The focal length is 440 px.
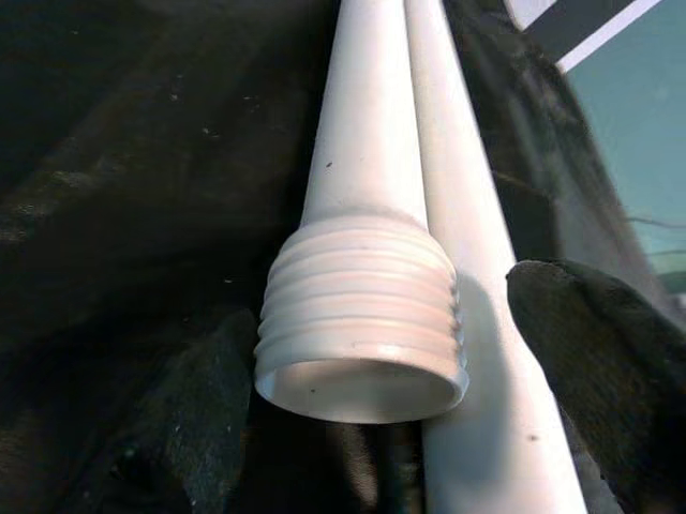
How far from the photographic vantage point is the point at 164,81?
0.138m

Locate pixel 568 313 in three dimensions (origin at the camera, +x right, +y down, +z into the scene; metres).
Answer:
(0.041, 0.011, 0.078)

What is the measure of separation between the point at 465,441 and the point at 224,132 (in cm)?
11.4

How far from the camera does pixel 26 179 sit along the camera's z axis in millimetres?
103

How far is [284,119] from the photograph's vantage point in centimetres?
16.0

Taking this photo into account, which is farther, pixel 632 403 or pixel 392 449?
pixel 392 449

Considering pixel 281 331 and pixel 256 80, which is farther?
pixel 256 80

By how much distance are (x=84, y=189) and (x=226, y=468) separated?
77 mm

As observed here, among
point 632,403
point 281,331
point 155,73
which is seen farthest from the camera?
point 155,73

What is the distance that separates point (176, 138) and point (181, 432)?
9.3 centimetres

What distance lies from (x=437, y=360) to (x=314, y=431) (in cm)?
3.5

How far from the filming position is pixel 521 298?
0.311ft

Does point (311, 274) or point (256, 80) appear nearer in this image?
point (311, 274)

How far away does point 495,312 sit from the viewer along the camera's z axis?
0.114 meters

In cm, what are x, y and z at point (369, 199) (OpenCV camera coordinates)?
(0.7, -1.3, 11.2)

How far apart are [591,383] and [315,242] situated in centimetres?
5.9

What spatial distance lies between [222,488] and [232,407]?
14 millimetres

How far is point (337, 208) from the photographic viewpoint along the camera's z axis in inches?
4.37

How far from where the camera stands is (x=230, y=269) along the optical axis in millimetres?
118

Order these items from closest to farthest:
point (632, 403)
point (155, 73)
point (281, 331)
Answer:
point (632, 403) < point (281, 331) < point (155, 73)

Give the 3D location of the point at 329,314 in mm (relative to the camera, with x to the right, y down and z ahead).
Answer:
(-2, 12, 83)

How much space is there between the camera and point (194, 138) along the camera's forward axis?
13.4cm

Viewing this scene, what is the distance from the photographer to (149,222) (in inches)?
4.50
